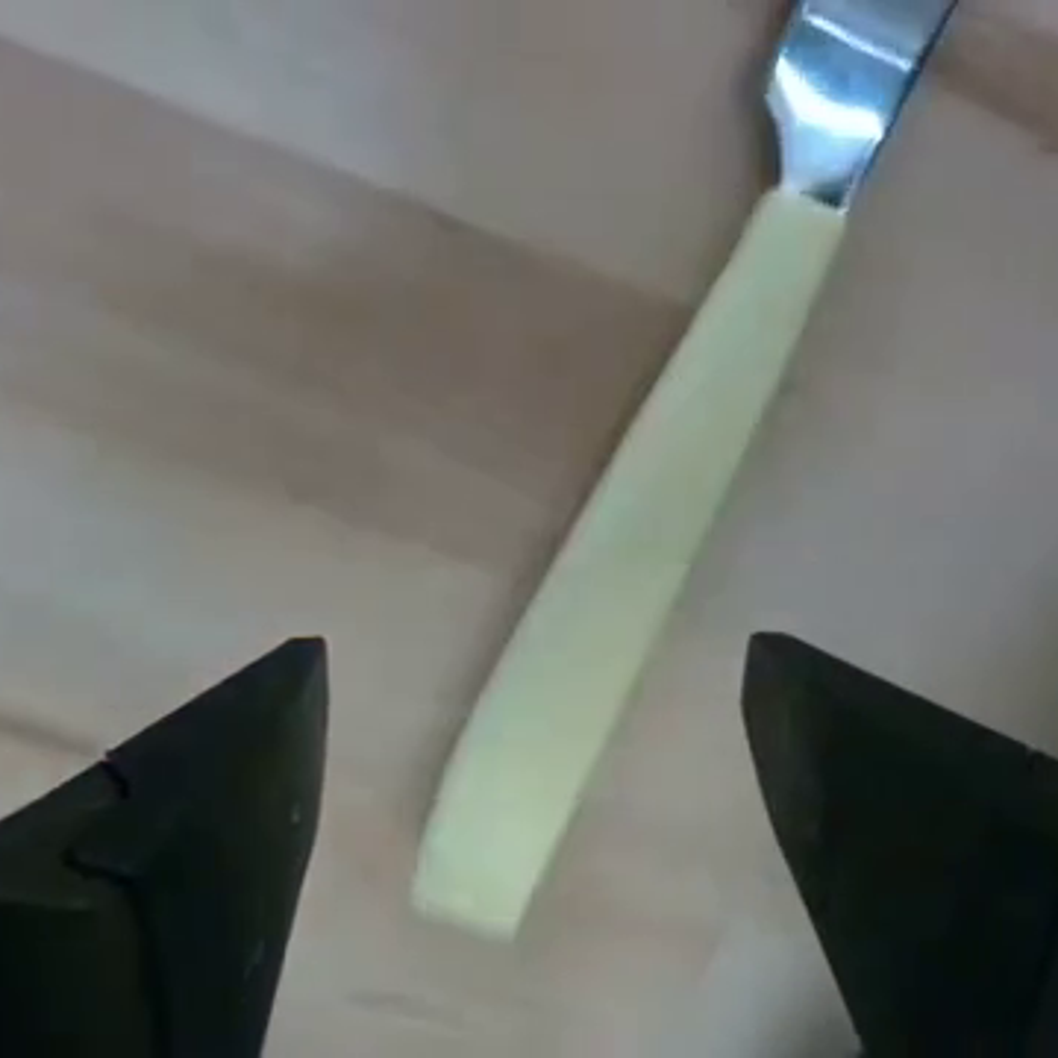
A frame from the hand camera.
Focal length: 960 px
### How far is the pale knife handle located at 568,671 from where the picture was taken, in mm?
The depth is 129 mm.

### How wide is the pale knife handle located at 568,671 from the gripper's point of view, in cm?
About 1.6 cm.

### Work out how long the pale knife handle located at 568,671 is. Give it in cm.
Around 11.0 cm long.

